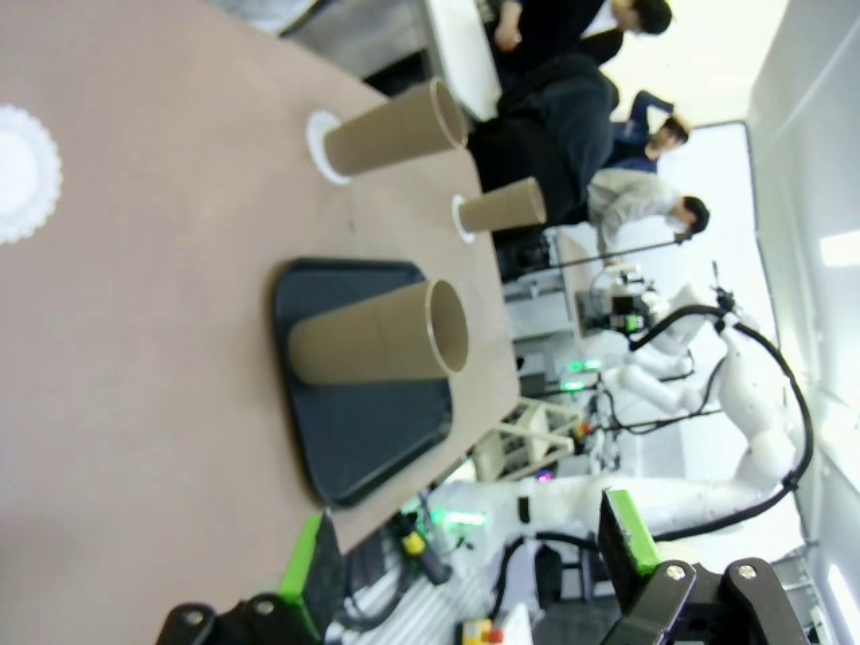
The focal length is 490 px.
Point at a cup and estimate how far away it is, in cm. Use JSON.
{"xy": [405, 335], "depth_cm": 38.9}
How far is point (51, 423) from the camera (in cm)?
23.8
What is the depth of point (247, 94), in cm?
44.3
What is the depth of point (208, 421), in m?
0.361
